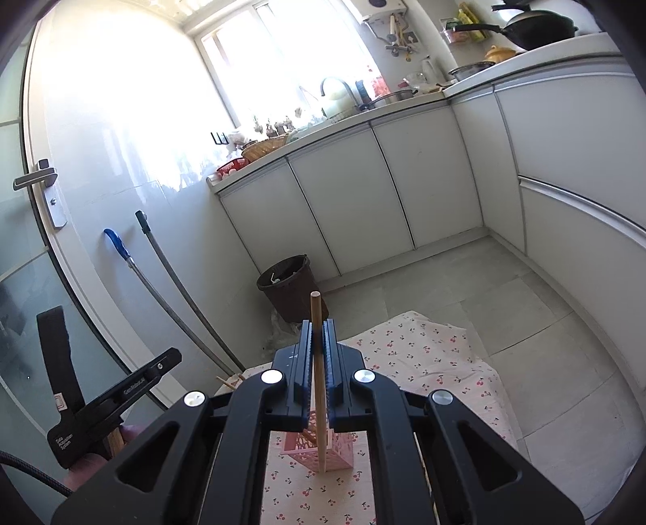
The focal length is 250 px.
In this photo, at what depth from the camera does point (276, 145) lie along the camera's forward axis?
1.121 metres

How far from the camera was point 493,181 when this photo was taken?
0.790 metres

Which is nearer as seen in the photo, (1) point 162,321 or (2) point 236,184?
(1) point 162,321

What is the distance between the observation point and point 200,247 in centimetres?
93.4

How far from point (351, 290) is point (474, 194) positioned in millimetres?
801

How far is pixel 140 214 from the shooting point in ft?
1.815

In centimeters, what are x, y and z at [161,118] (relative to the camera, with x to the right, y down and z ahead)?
(-72.3, -68.6, 82.5)

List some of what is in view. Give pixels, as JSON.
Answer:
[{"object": "wooden chopstick", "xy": [317, 363]}]

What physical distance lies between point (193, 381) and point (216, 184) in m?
0.893

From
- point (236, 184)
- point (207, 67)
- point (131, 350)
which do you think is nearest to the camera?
point (131, 350)

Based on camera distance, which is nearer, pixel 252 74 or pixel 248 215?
pixel 248 215

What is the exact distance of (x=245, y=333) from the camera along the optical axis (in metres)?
1.020

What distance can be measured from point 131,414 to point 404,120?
134.4 centimetres

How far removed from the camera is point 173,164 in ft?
2.839

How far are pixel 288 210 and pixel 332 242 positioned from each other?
0.867 ft

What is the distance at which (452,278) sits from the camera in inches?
38.88

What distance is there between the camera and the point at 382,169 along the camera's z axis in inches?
39.87

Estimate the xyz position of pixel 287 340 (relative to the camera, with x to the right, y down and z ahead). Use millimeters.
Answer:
(-134, 321, 1049)
